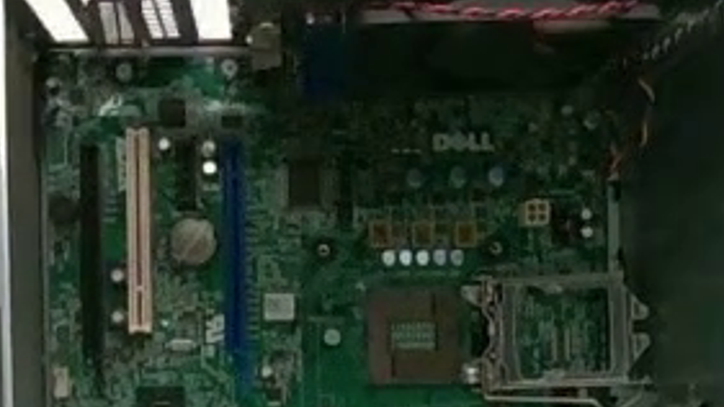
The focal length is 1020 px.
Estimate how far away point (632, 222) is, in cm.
43.6
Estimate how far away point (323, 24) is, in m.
0.356
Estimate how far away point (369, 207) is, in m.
0.440
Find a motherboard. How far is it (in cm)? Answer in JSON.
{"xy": [323, 302], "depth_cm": 44.2}
